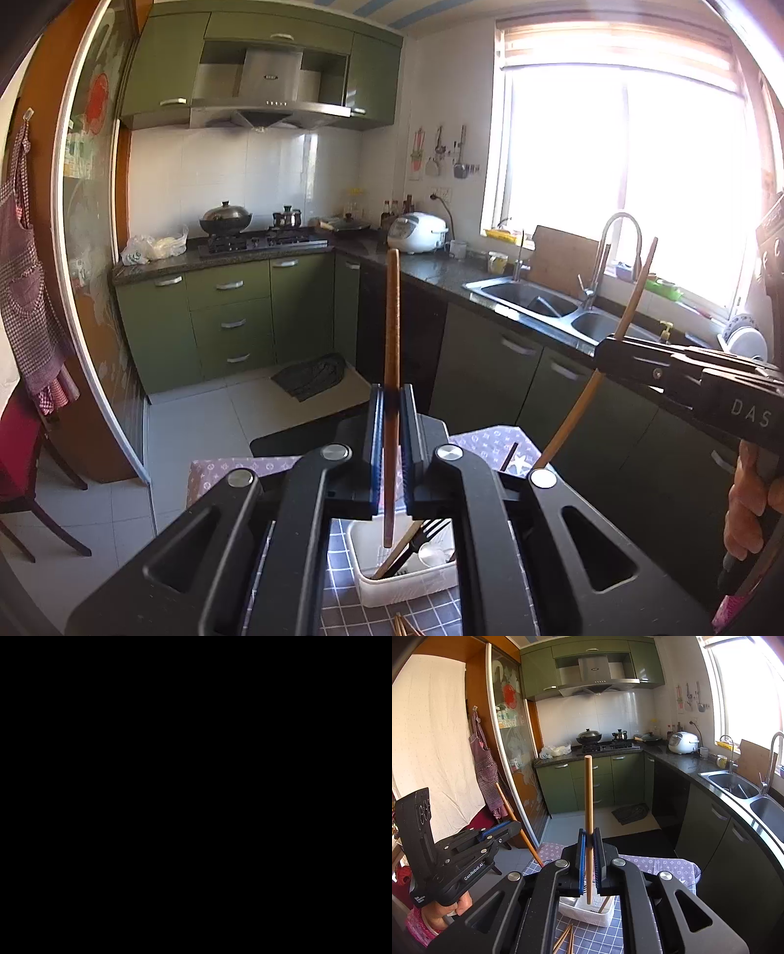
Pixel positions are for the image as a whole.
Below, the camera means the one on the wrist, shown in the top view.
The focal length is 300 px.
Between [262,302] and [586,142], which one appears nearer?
[586,142]

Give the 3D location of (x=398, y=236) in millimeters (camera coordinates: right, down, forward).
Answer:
(44, -454, 1585)

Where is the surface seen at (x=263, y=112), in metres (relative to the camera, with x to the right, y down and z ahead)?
(-0.721, -1.183, 1.307)

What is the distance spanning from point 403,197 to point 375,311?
89.5 centimetres

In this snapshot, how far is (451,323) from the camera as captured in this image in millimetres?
1097

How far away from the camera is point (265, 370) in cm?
178.1

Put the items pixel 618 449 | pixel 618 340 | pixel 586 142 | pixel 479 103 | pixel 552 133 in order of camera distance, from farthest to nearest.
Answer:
pixel 479 103 → pixel 552 133 → pixel 586 142 → pixel 618 449 → pixel 618 340

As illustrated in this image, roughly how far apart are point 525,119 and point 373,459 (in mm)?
1778

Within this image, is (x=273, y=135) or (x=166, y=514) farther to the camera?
(x=273, y=135)

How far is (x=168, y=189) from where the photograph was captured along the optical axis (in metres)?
1.376

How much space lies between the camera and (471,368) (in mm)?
1059

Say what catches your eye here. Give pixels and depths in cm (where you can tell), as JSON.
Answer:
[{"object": "double steel sink", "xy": [548, 305], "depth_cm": 102.3}, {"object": "white plastic basket", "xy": [392, 585]}]

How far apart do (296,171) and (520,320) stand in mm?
1806

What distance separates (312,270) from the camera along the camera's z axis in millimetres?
1674

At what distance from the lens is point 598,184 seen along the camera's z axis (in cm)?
104.5

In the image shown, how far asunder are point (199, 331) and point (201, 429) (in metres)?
0.522

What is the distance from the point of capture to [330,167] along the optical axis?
2.014m

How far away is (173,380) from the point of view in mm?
1383
